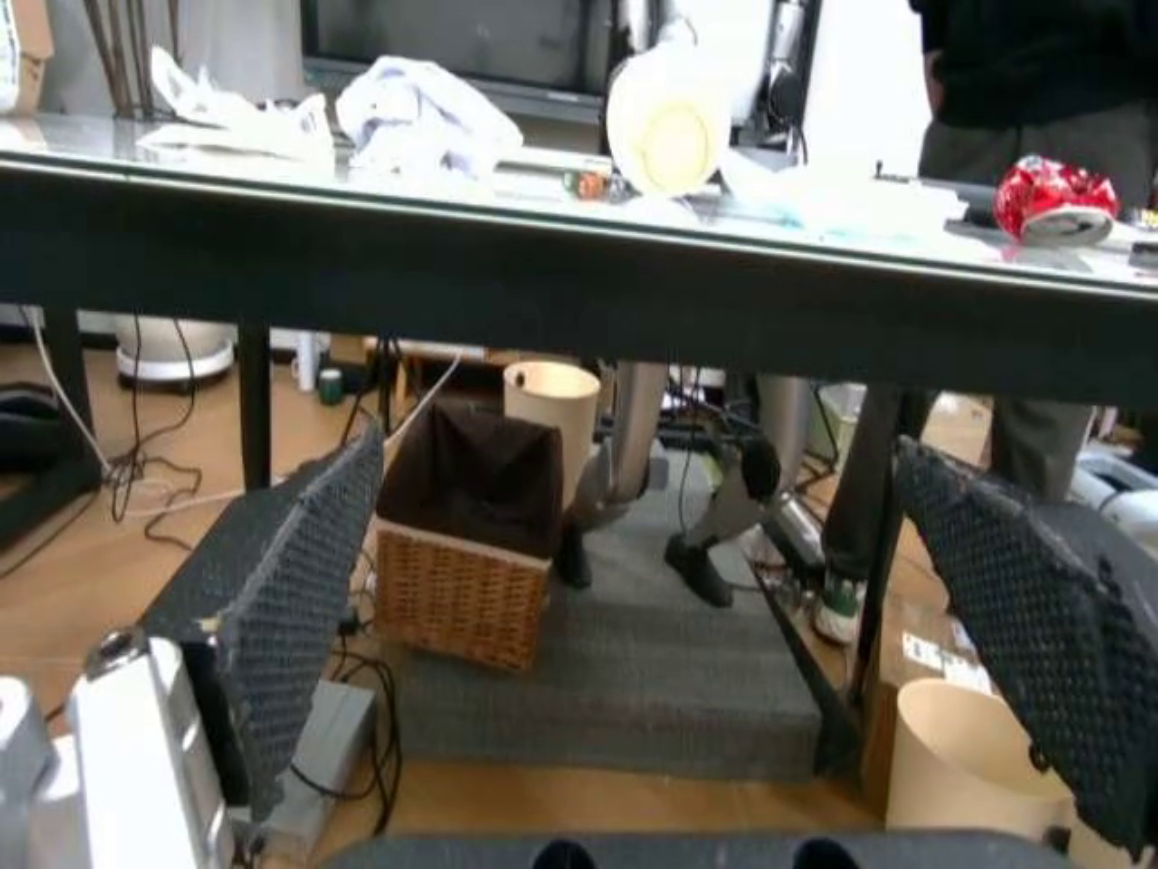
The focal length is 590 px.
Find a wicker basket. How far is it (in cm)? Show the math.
Position in the image: (460, 598)
Edges: (380, 579), (538, 617)
Size in the image = sqrt((538 - 380)**2 + (617 - 579)**2) = 163 px
Physical size ~ 28.0 cm
Distance from the camera = focal length * physical size / size in the image = 590 * 28.0 / 163 = 101.3 cm
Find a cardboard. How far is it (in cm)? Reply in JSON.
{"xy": [914, 632], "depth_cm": 111.9}
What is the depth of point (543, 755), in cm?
104.3
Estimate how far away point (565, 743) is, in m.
1.039
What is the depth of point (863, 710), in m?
1.160
